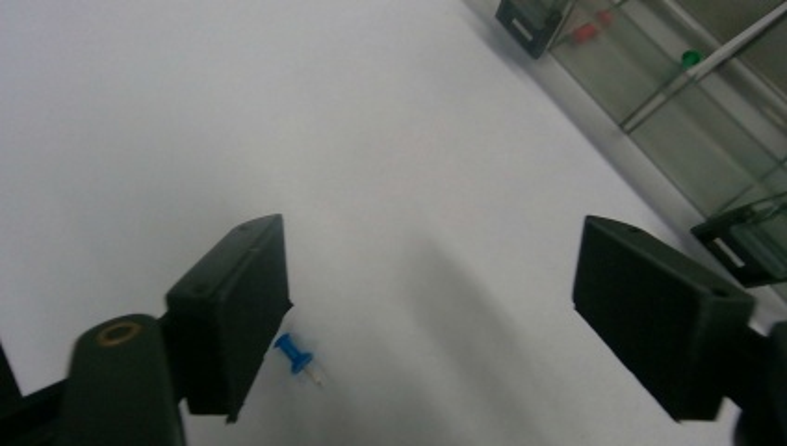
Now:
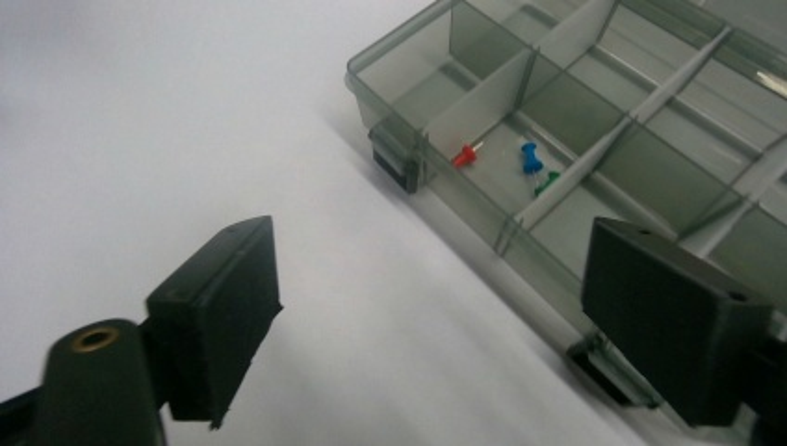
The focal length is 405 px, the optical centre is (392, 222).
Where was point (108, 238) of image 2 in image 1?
[193, 73]
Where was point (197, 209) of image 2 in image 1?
[293, 51]
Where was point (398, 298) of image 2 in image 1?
[513, 165]
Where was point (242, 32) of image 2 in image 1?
out of view
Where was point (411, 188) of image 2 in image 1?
[537, 54]
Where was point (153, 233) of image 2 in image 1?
[243, 72]
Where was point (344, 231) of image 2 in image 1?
[457, 91]
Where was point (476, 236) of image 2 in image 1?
[599, 112]
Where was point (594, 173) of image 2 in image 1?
[732, 60]
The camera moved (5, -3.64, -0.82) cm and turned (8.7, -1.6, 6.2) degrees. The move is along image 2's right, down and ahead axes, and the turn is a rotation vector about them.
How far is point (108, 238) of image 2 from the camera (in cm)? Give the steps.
Same point in image 1: (193, 73)
Lens distortion: small
With the camera's turn undone = (193, 73) rotated by (-8.7, 1.6, -6.2) degrees = (203, 161)
Parallax in x = 203 - 108 = 95 px
Pixels from centre = 203 - 392 = -189 px
Depth = (focal length * move right - pixels from centre * move ahead) / parallax = (405 * 5 - (-189) * (-0.82)) / 95 = (2025 - 154.98) / 95 = 1870.02 / 95 = 19.7 cm
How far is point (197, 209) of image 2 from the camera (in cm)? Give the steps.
Same point in image 1: (293, 51)
Lens distortion: small
With the camera's turn undone = (293, 51) rotated by (-8.7, 1.6, -6.2) degrees = (296, 131)
Parallax in x = 296 - 197 = 99 px
Pixels from centre = 296 - 392 = -96 px
Depth = (focal length * move right - pixels from centre * move ahead) / parallax = (405 * 5 - (-96) * (-0.82)) / 99 = (2025 - 78.72) / 99 = 1946.28 / 99 = 19.7 cm
